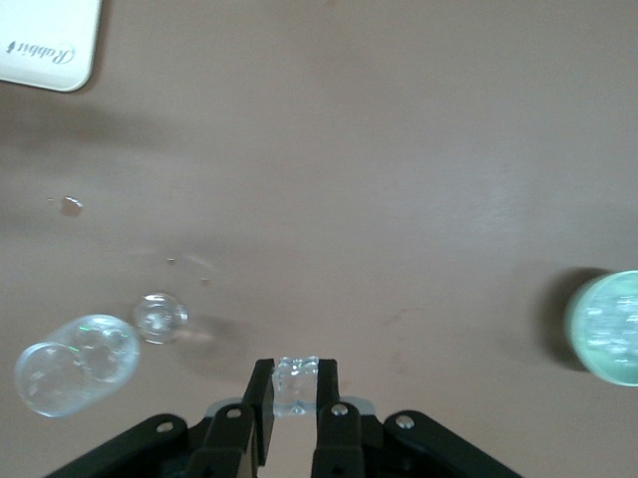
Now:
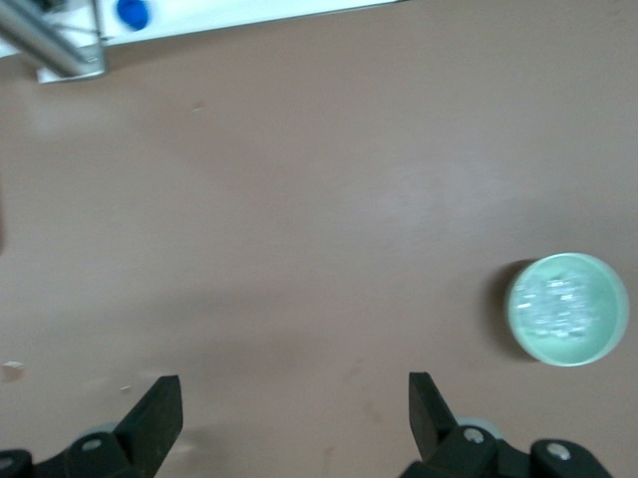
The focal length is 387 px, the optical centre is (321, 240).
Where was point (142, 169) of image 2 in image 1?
[254, 50]
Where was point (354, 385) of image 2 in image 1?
[390, 332]
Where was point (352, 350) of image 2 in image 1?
[400, 297]
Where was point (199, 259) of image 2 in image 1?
[282, 159]
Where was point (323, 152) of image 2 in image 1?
[440, 93]
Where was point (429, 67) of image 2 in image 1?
[581, 38]
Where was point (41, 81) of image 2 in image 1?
out of view
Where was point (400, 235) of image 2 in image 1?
[487, 202]
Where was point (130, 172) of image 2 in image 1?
[241, 49]
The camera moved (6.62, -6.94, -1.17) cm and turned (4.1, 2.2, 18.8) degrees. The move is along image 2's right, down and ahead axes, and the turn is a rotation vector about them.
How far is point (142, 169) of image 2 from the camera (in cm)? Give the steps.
Match in image 1: (254, 50)
Lens distortion: small
Without the rotation = (254, 50) rotated by (-4.1, -2.2, -18.8) degrees = (189, 114)
Parallax in y = 114 - 169 = -55 px
Pixels from centre = 114 - 240 = -126 px
Depth = (focal length × move down - pixels from centre × move ahead) / parallax = (387 × (-6.94) - (-126) × (-1.17)) / (-55) = (-2685.78 - 147.42) / (-55) = -2833.2 / (-55) = 51.5 cm
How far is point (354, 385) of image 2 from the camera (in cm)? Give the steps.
Match in image 1: (390, 332)
Lens distortion: small
Without the rotation = (390, 332) rotated by (-4.1, -2.2, -18.8) degrees = (407, 335)
Parallax in x = 407 - 354 = 53 px
Pixels from centre = 407 - 321 = 86 px
Depth = (focal length × move right - pixels from centre × move ahead) / parallax = (387 × 6.62 - 86 × (-1.17)) / 53 = (2561.94 - (-100.62)) / 53 = 2662.56 / 53 = 50.2 cm
